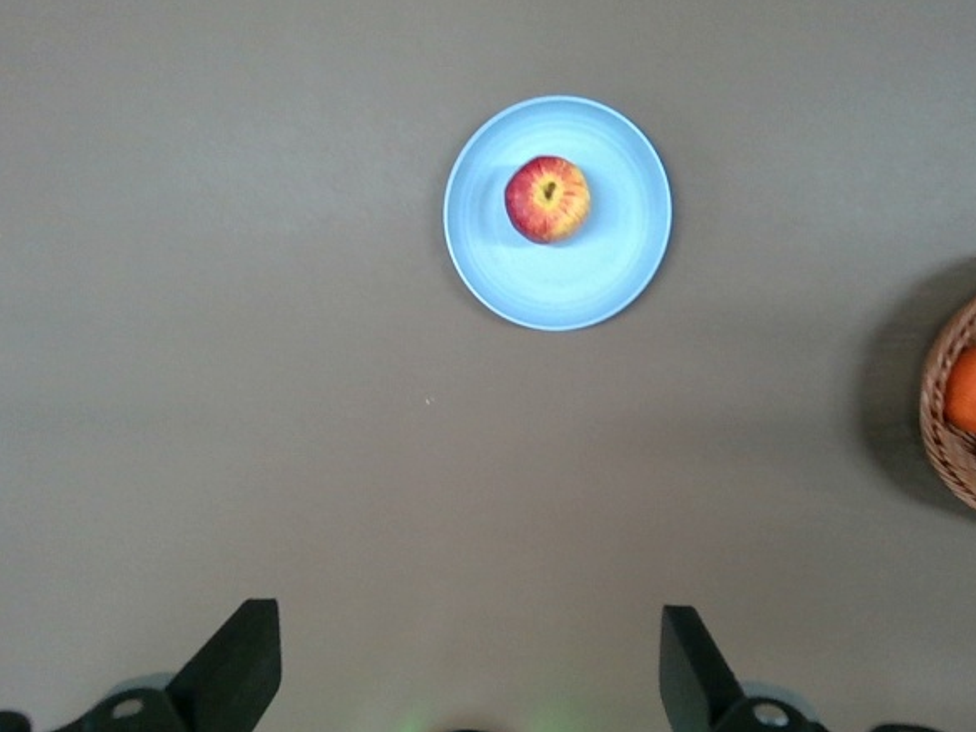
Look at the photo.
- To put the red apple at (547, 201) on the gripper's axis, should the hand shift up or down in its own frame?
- The gripper should go up.
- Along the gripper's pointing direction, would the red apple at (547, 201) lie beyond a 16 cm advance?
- Yes.
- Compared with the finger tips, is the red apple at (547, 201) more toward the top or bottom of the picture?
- The red apple at (547, 201) is nearer the top of the picture than the finger tips.
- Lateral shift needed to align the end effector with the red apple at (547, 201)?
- Probably 3.9 cm right.
